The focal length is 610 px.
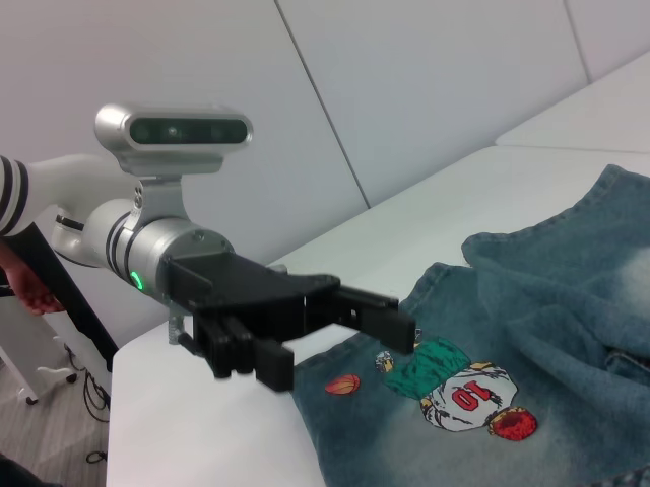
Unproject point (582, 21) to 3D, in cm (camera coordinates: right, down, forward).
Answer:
(36.6, -32.6, 90.2)

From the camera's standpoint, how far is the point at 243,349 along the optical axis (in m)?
0.270

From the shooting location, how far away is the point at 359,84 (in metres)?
0.837

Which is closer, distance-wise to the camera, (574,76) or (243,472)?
(243,472)

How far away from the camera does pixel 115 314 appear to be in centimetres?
82.1

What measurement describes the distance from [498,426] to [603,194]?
28.0 cm

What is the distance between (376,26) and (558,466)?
65.5 centimetres

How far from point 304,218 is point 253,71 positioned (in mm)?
209

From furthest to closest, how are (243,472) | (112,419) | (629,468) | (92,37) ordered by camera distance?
1. (92,37)
2. (112,419)
3. (243,472)
4. (629,468)

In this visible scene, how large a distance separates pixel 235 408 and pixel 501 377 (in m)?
0.234

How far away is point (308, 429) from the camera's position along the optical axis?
0.431 m

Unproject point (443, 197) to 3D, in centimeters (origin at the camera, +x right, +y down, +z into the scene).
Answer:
(14.1, -6.1, 77.2)

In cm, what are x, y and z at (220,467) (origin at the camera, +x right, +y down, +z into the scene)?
(-8.0, 16.1, 45.0)

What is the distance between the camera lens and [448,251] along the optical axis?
61.7 cm

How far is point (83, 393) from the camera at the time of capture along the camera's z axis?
2.460 metres

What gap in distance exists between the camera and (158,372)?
664 mm

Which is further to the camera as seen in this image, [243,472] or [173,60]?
[173,60]

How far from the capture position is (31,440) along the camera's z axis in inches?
88.65

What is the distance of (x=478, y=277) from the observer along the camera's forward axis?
49.7 cm

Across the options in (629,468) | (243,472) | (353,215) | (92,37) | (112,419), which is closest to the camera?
(629,468)

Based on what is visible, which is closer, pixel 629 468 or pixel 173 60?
pixel 629 468

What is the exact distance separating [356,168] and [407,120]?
9.9 cm

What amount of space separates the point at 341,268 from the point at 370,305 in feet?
1.252
